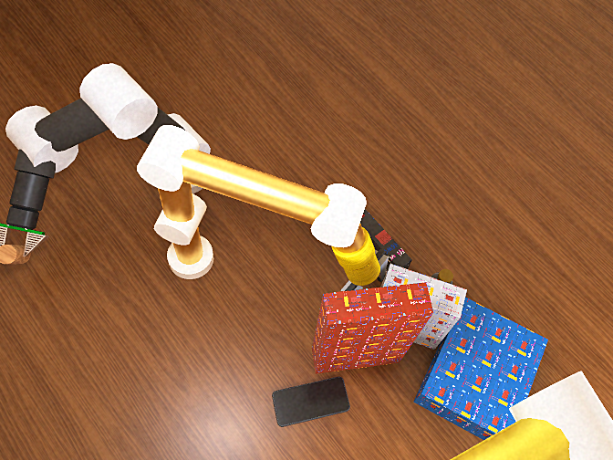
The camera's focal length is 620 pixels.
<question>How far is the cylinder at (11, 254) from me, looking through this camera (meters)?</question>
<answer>roughly 1.2 m</answer>
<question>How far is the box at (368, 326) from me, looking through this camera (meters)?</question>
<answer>roughly 1.0 m</answer>
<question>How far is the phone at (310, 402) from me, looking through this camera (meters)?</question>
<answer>roughly 1.2 m</answer>
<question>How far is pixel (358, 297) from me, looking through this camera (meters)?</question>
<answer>roughly 1.0 m</answer>
